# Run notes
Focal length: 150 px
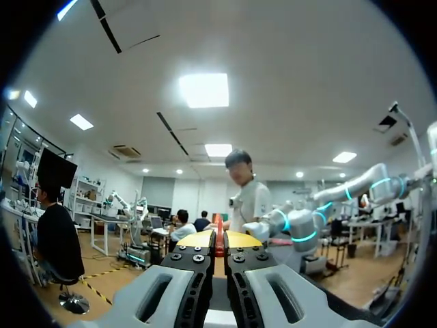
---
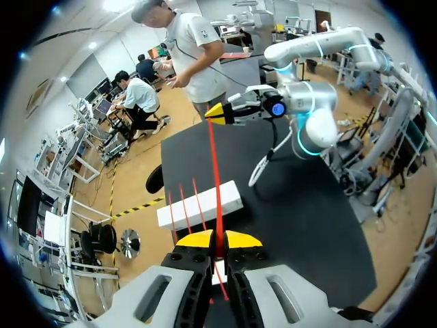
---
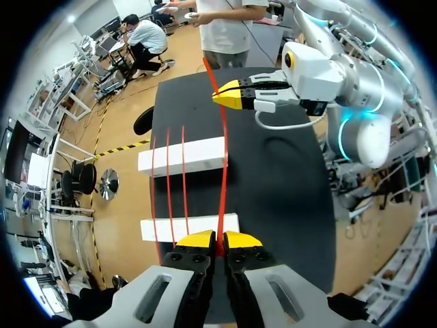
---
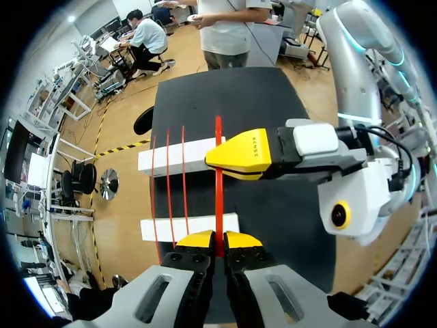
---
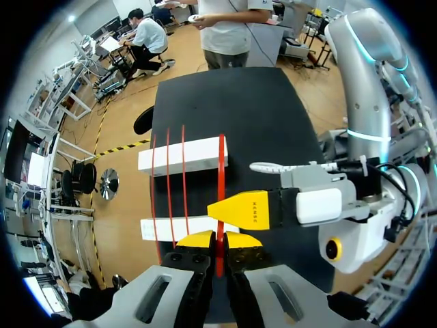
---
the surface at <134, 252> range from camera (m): 1.1
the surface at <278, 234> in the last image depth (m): 0.4
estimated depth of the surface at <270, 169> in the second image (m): 0.5
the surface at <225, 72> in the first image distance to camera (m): 1.4
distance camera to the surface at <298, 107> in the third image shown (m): 0.5
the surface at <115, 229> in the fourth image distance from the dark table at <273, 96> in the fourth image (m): 1.9
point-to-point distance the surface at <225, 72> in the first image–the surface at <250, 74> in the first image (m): 0.3
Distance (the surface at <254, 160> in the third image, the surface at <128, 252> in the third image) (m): 1.6
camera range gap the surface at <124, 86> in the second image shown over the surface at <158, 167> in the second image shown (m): 0.6
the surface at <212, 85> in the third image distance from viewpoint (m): 0.6
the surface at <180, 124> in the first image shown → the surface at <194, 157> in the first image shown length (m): 1.5
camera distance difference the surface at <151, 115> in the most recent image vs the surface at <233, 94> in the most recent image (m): 0.2
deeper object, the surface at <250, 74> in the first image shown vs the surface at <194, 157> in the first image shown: surface at <194, 157> in the first image shown
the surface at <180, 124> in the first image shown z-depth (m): 2.4
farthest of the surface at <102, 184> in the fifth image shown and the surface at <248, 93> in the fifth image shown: surface at <102, 184> in the fifth image shown
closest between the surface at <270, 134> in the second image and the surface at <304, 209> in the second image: surface at <304, 209> in the second image
